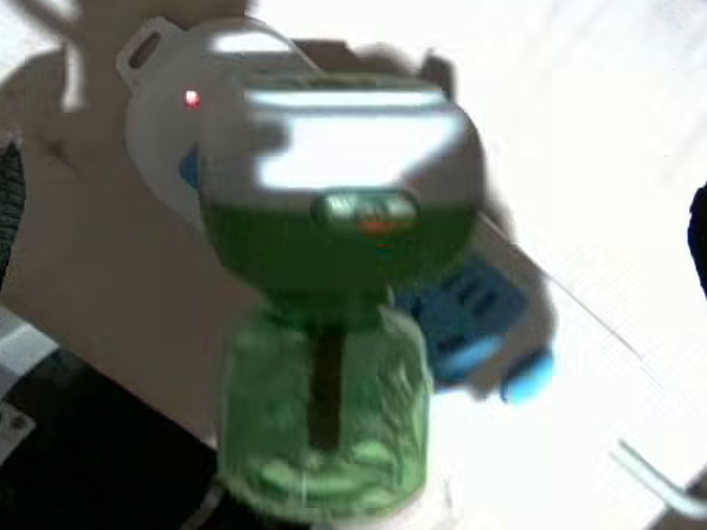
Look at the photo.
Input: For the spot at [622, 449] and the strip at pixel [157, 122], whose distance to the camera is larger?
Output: the spot at [622, 449]
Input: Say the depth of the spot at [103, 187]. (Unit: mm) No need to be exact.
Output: roughly 250 mm
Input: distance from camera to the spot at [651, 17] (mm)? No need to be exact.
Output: roughly 262 mm
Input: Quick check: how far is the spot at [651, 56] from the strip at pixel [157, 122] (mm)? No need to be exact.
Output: roughly 146 mm
